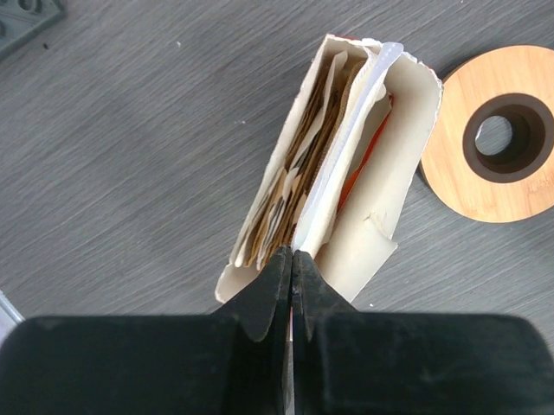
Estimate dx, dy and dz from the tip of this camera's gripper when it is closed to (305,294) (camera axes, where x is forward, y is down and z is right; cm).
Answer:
(-5.5, 0.3, 0.2)

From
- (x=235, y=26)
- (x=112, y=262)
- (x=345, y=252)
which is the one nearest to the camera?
(x=345, y=252)

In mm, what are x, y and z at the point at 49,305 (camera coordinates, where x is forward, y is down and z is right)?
(359, 92, -213)

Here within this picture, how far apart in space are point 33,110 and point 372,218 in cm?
28.9

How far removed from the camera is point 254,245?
191 mm

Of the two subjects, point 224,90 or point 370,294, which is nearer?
point 224,90

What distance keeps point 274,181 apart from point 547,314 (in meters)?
0.281

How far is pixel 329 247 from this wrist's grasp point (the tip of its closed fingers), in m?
0.028

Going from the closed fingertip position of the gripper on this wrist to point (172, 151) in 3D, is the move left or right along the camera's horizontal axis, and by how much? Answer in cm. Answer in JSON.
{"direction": "left", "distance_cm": 8.8}

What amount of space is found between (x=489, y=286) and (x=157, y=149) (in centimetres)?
29.6

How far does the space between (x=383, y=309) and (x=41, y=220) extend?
1.007ft

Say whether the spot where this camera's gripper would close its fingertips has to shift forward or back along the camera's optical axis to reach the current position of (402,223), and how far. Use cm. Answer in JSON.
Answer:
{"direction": "forward", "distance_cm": 14.8}

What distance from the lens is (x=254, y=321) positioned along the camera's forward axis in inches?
3.03

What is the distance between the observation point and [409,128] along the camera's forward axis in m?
0.154

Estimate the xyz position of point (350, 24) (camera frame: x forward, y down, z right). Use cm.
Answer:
(26.1, -12.9, 5.2)

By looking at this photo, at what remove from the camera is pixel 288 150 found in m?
0.181

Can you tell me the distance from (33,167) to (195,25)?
181 mm

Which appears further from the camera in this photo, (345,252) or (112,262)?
(112,262)

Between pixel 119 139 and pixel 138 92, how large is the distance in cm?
4.1

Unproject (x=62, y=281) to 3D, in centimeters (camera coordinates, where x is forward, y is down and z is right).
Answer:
(35.0, 6.8, -19.5)

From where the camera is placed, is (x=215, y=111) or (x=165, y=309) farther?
(x=165, y=309)

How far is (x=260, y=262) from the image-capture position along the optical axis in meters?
0.192

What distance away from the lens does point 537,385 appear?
0.096ft

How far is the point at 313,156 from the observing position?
176 mm

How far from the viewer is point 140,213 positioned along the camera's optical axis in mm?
321

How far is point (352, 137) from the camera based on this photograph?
0.137 metres

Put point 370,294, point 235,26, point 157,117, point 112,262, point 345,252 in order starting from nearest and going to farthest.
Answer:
point 345,252
point 235,26
point 157,117
point 370,294
point 112,262
